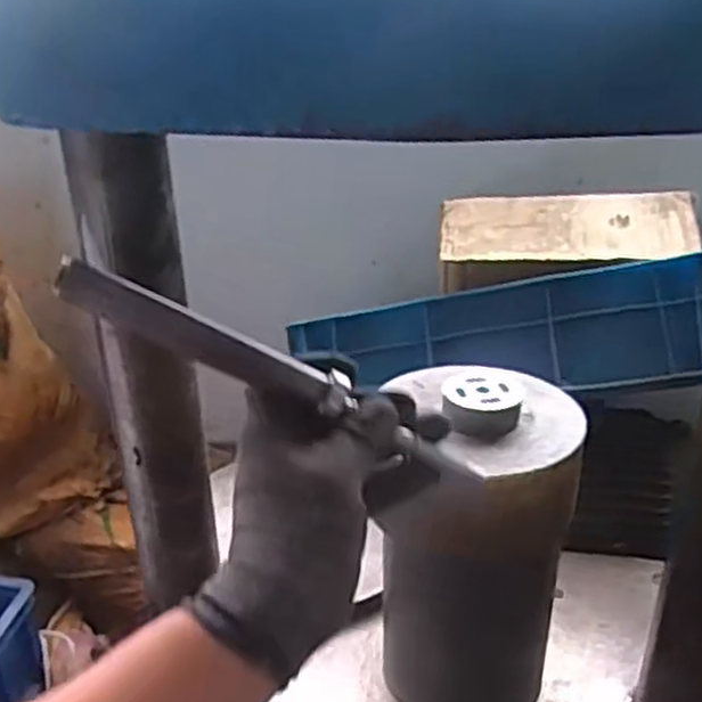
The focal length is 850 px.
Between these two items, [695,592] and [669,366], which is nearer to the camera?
[695,592]

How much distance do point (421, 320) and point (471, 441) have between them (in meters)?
0.345

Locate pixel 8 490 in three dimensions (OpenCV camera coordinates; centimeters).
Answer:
(-51.1, 20.9, 123.5)

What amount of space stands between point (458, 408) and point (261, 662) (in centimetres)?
25.2

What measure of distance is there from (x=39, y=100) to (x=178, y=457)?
25.8 cm

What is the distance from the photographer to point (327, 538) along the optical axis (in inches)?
15.32

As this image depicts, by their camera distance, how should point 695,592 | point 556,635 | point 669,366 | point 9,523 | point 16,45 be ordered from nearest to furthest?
1. point 16,45
2. point 695,592
3. point 556,635
4. point 669,366
5. point 9,523

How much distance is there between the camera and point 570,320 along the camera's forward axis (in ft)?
2.820

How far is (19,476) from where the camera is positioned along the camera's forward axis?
123.9cm

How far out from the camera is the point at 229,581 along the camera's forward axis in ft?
1.250

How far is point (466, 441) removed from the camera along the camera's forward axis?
56.2 centimetres

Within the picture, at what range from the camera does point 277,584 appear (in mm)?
373

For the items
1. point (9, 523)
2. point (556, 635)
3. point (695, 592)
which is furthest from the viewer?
point (9, 523)

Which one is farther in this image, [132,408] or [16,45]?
[132,408]

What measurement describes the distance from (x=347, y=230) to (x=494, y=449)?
663 millimetres

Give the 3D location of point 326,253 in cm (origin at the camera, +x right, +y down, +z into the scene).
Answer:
(-3.5, -12.9, 118.2)

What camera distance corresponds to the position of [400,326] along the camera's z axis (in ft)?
2.952

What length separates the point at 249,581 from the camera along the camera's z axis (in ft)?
1.231

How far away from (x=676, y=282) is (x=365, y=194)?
45.9cm

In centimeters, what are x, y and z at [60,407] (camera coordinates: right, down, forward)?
(-42.7, 8.5, 123.4)

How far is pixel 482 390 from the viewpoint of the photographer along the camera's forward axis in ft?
1.906

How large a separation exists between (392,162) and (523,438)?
25.67 inches
